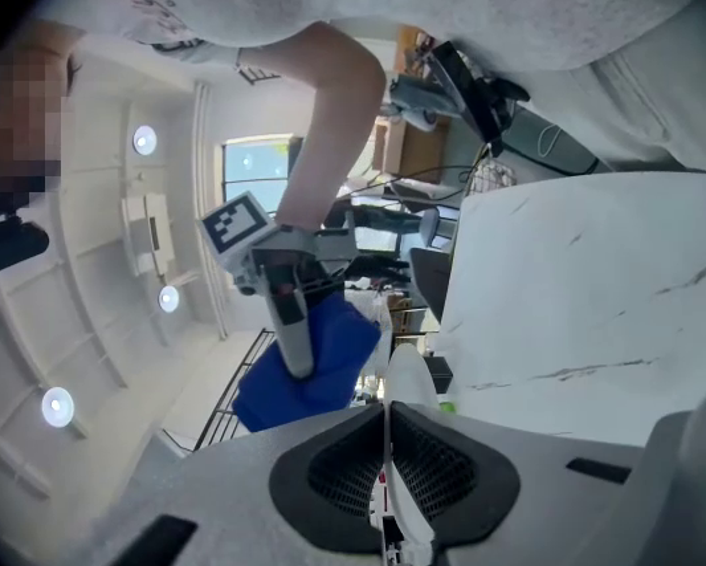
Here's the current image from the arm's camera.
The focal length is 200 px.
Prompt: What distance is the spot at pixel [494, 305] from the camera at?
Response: 36 centimeters

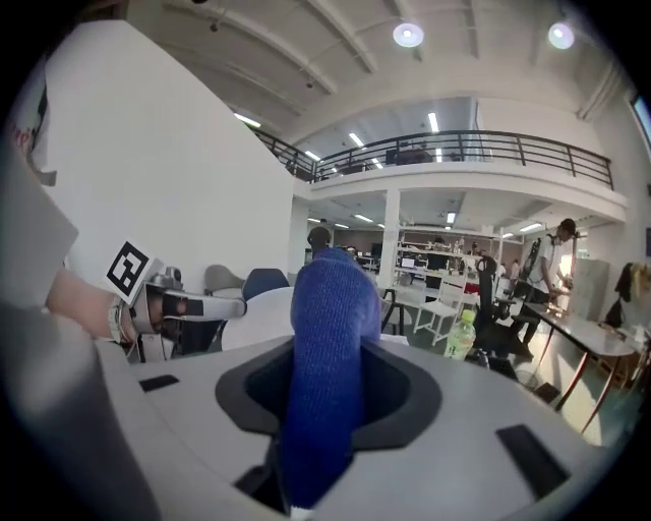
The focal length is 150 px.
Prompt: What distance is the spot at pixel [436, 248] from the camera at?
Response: 258 centimeters

